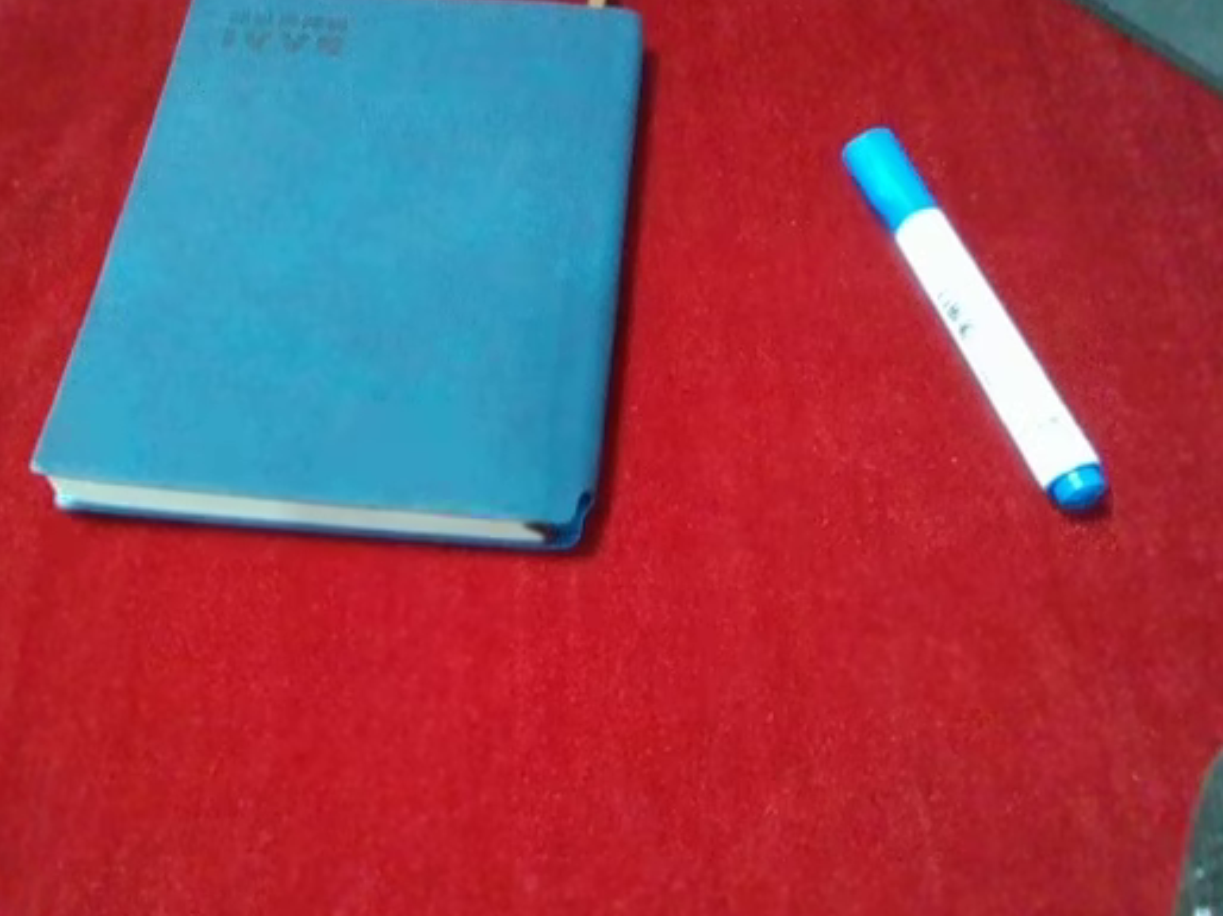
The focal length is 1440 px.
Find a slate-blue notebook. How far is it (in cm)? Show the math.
Location: (348, 329)
Edges: (113, 236), (617, 285)
Span in pixels = √((617 − 113)² + (285 − 236)²) = 506 px
True span ≈ 15.1 cm
Depth = focal length × true span ÷ span in pixels = 1440 × 15.1 ÷ 506 = 43.0 cm
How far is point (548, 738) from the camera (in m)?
0.365
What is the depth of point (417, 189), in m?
0.444
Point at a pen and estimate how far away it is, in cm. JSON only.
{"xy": [1045, 434], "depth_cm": 39.3}
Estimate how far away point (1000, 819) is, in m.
0.354
